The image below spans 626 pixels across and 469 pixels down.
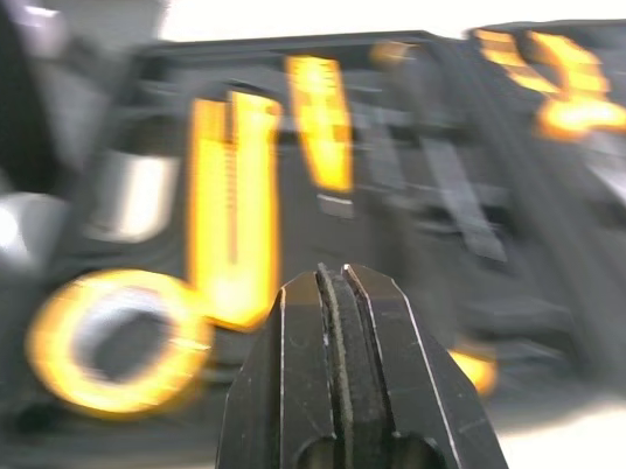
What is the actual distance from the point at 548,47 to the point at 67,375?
28.7cm

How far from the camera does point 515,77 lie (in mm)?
238

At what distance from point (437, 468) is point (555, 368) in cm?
11.2

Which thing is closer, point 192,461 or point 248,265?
point 192,461

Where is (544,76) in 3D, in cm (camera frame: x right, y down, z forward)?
(12.5, -8.5, 24.7)

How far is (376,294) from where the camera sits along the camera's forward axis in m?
0.077

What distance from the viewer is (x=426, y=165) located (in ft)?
0.670

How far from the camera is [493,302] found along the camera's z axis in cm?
15.8

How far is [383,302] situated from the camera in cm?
7.5

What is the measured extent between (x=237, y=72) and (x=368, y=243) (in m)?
0.144

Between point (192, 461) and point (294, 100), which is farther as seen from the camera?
point (294, 100)

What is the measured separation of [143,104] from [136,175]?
0.043 m

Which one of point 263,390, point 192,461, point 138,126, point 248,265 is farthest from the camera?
point 138,126

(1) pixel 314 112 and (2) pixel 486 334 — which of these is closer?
(2) pixel 486 334

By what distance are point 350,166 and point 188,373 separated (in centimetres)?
11.3

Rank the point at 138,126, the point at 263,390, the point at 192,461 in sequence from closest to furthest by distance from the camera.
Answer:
1. the point at 263,390
2. the point at 192,461
3. the point at 138,126

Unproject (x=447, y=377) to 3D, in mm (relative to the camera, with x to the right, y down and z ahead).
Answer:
(19, 20, 64)

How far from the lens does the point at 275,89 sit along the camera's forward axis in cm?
24.7

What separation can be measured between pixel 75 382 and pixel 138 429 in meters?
0.023

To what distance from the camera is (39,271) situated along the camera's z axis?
158 millimetres

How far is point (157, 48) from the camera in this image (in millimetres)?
266

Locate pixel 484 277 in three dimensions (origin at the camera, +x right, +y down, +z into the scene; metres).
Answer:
(0.061, 0.015, 0.164)

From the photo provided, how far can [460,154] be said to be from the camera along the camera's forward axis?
0.683 ft
